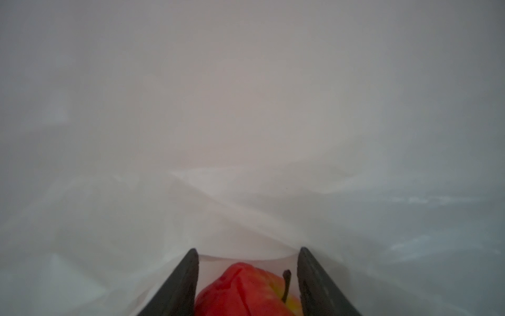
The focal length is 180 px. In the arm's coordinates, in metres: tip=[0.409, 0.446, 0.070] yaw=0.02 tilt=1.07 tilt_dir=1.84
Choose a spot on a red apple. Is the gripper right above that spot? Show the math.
Red apple: pixel (240, 290)
Spot straight below the gripper: (251, 258)
Gap right in the image ≈ 0.001 m
Gap up in the image ≈ -0.012 m
Image right, in the arm's axes = (cos(yaw), sin(yaw)) = (cos(0.02), sin(0.02)) = (1.000, 0.020)
Image up, in the arm's axes = (-sin(yaw), cos(yaw)) = (-0.020, 1.000)
Move = gap right * image right + gap up * image up = 0.001 * (1.000, 0.020) + (-0.012) * (-0.020, 1.000) = (0.001, -0.012) m
Goal = tip + move = (0.409, 0.446) + (0.001, -0.012) = (0.410, 0.434) m
Distance to move = sqrt(0.001^2 + (-0.012)^2) = 0.012 m
Lined up (within 0.02 m)? 0.012 < 0.02, so yes
